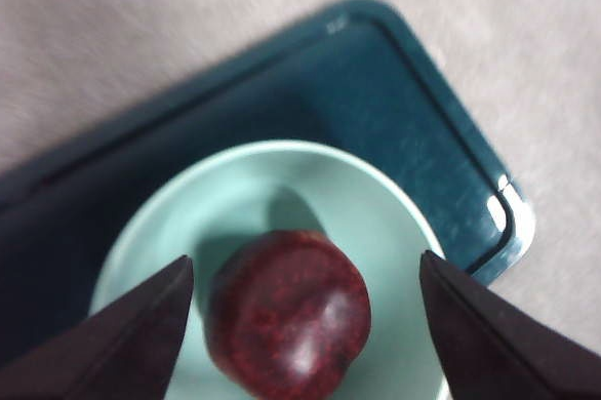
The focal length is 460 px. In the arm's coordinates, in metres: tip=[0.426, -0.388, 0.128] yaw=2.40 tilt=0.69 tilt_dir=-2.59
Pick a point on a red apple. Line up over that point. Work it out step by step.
Red apple: at (287, 320)
Going straight down, the gripper lands at: (286, 273)
Offset right in the image ≈ 0.000 m
Offset up in the image ≈ -0.015 m
Image right, in the arm's axes = (cos(yaw), sin(yaw)) = (cos(2.40), sin(2.40)) = (-0.737, 0.675)
Image up, in the arm's axes = (-sin(yaw), cos(yaw)) = (-0.675, -0.737)
Move = offset right · image right + offset up · image up = 0.000 · (-0.737, 0.675) + (-0.015) · (-0.675, -0.737) = (0.010, 0.011) m
Target = tip + move = (0.426, -0.388) + (0.010, 0.011) = (0.436, -0.377) m
Length of the move = √(0.010² + 0.011²) = 0.015 m
Already lined up (within 0.02 m)? 0.015 < 0.02, so yes
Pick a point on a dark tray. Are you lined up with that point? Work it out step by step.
Dark tray: at (347, 81)
Going straight down, the gripper lands at: (286, 273)
Offset right in the image ≈ 0.039 m
Offset up in the image ≈ 0.098 m
Image right, in the arm's axes = (cos(yaw), sin(yaw)) = (cos(2.40), sin(2.40)) = (-0.737, 0.675)
Image up, in the arm's axes = (-sin(yaw), cos(yaw)) = (-0.675, -0.737)
Move = offset right · image right + offset up · image up = 0.039 · (-0.737, 0.675) + 0.098 · (-0.675, -0.737) = (-0.095, -0.046) m
Target = tip + move = (0.426, -0.388) + (-0.095, -0.046) = (0.331, -0.434) m
Length of the move = √((-0.095)² + (-0.046)²) = 0.106 m
Lined up (within 0.02 m)? 0.106 ≥ 0.02, so no
